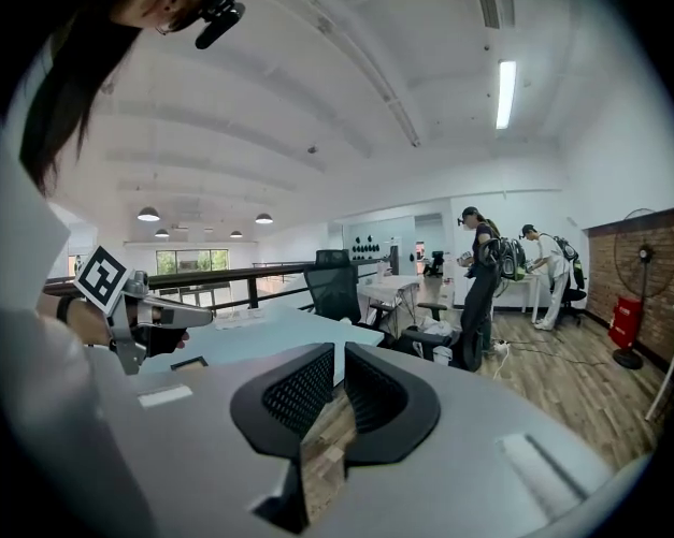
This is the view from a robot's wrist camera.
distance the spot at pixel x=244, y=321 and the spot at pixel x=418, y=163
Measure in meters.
4.09 meters
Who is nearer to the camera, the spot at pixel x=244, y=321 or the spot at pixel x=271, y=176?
the spot at pixel x=244, y=321
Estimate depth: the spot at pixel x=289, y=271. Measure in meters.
1.34 meters
